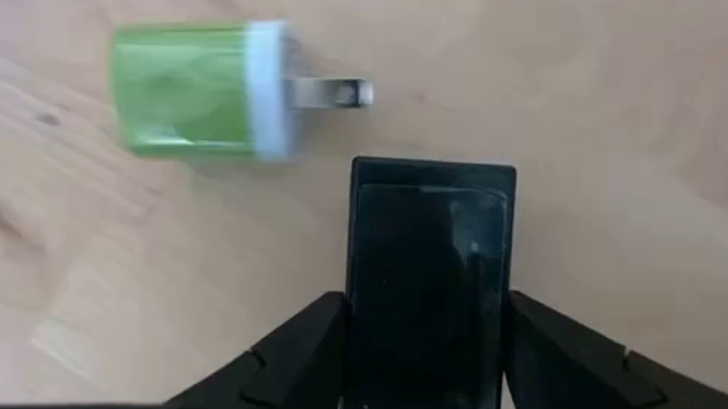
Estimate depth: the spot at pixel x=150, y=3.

Roughly 122 mm.

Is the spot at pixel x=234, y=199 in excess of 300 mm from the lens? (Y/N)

N

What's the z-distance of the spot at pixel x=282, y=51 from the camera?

Maybe 100 mm.

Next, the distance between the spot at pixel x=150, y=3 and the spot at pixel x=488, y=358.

approx 117 mm

